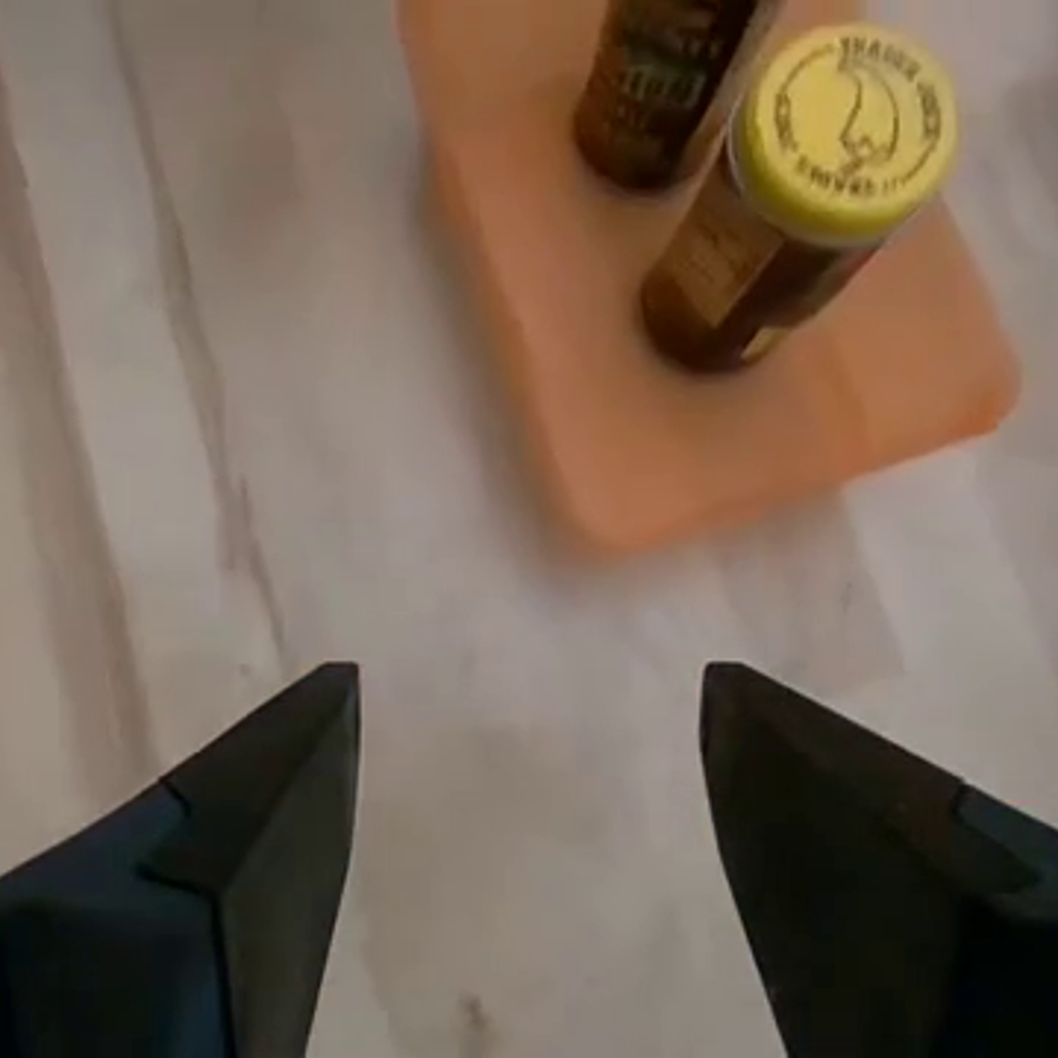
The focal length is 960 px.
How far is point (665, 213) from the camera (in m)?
0.33
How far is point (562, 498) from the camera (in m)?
0.31
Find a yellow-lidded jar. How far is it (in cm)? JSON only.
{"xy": [830, 171], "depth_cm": 21.4}
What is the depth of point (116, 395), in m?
0.32
